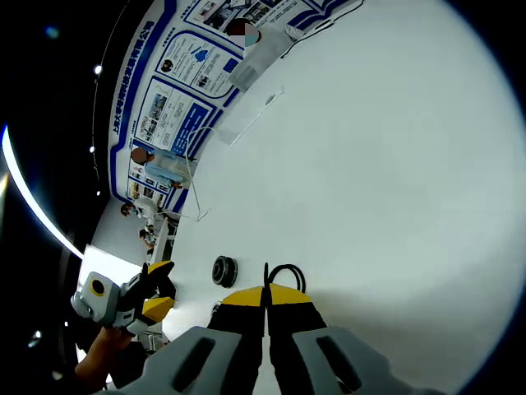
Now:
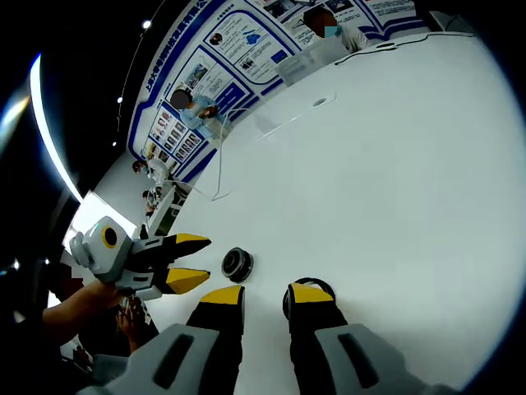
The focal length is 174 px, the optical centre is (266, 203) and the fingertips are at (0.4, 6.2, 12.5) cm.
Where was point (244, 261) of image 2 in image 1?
[228, 266]
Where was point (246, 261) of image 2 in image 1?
[229, 266]
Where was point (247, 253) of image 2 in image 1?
[230, 259]
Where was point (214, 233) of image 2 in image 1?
[204, 249]
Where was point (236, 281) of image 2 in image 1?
[227, 286]
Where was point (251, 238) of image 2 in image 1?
[232, 244]
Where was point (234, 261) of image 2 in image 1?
[220, 268]
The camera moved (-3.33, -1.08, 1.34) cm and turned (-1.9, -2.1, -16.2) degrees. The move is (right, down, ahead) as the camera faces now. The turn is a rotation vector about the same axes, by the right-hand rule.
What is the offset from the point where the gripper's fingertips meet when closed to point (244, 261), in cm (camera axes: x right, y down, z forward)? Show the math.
Same point in image 1: (228, 266)
Lens distortion: too large to triangulate
Estimated depth ~ 19.6 cm
Right of the camera ~ -2.6 cm
Down from the camera ~ 6.7 cm
From the fingertips = (right, down, depth) - fingertips = (-2.6, 6.7, 19.6) - (0.4, 6.2, 12.5) = (-3.0, 0.5, 7.1) cm
Would the fingertips close on that exact spot? no
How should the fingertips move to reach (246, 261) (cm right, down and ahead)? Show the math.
Same point in image 1: (229, 266)
Lens distortion: too large to triangulate
Estimated depth ~ 19.8 cm
Right of the camera ~ -2.4 cm
Down from the camera ~ 6.8 cm
From the fingertips = (right, down, depth) - fingertips = (-2.4, 6.8, 19.8) - (0.4, 6.2, 12.5) = (-2.8, 0.6, 7.3) cm
Would the fingertips close on that exact spot? no
